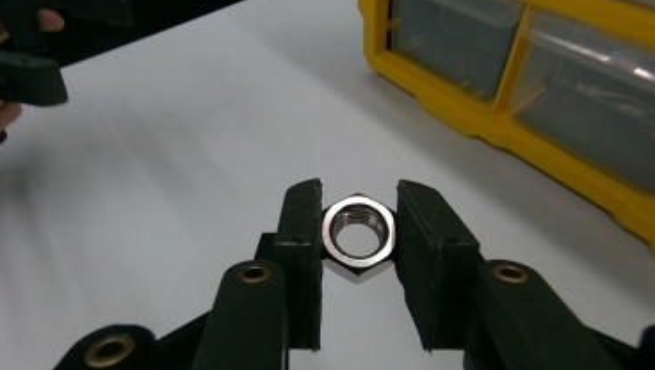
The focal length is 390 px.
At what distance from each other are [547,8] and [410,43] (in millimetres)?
125

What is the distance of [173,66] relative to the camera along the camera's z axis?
404 millimetres

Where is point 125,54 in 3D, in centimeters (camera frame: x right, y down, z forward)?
(-22.4, -14.5, 42.7)

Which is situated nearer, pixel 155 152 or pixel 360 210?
pixel 360 210

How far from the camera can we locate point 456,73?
30.0cm

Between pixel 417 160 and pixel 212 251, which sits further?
pixel 417 160

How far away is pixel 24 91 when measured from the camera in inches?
7.16

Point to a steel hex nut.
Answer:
[358,233]

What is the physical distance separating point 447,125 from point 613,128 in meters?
0.115

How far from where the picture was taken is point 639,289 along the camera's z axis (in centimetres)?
21.6

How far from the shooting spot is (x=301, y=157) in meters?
0.303

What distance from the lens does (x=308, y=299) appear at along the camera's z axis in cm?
7.1

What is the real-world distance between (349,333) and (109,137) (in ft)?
0.873

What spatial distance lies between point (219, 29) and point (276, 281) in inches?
17.63

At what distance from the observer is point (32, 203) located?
0.949ft

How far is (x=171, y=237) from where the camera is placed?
26.1 cm

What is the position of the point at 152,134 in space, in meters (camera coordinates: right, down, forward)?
(-0.152, -0.044, 0.334)

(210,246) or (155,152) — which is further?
(155,152)
